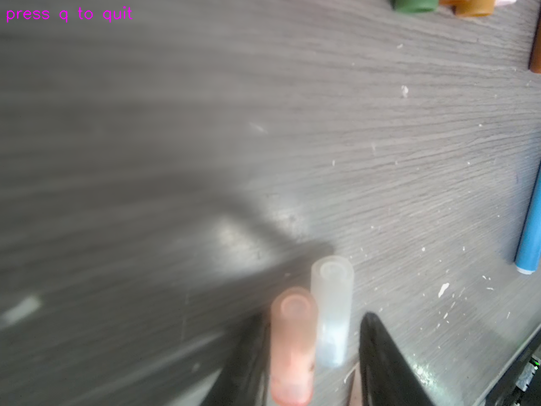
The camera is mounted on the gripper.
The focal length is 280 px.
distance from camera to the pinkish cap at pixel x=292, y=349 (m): 0.09
